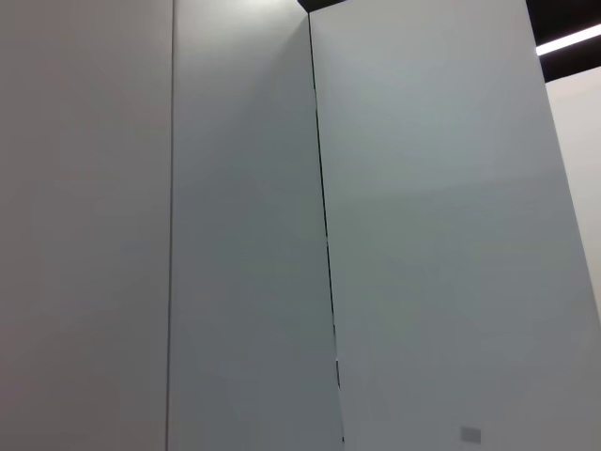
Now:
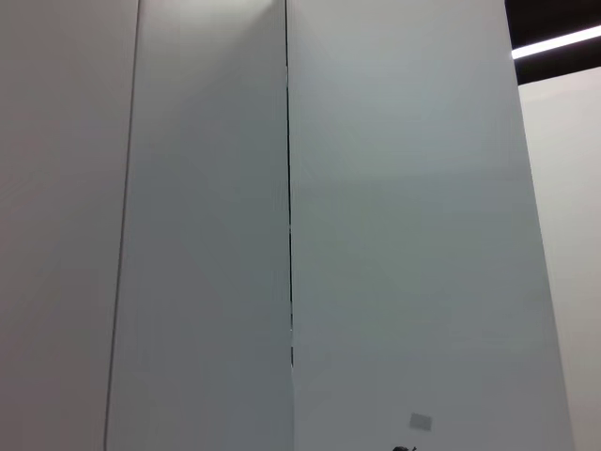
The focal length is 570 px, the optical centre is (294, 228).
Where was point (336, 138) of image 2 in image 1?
[367, 155]
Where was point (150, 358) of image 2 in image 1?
[202, 384]
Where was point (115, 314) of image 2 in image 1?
[166, 344]
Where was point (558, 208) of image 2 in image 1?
[598, 205]
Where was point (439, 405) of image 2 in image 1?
[487, 417]
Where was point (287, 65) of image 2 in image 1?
[315, 87]
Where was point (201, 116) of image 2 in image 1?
[236, 146]
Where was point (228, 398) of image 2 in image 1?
[278, 419]
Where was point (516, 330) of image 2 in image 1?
[562, 338]
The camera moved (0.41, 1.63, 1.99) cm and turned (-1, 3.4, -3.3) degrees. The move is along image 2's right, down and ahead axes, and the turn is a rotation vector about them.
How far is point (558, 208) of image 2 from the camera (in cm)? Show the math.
In image 1: (598, 205)
Lens distortion: small
With the camera's turn undone = (598, 205) rotated by (1, -3.4, 3.3) degrees = (557, 212)
Disparity in y = 212 − 208 = 4 px, too small to triangulate
Estimated depth ≈ 252.0 cm
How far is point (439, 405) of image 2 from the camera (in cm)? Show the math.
In image 1: (487, 417)
Lens distortion: small
With the camera's turn undone = (487, 417) rotated by (1, -3.4, 3.3) degrees = (438, 412)
Disparity in y = 412 − 405 = 7 px, too small to triangulate
Estimated depth ≈ 83.9 cm
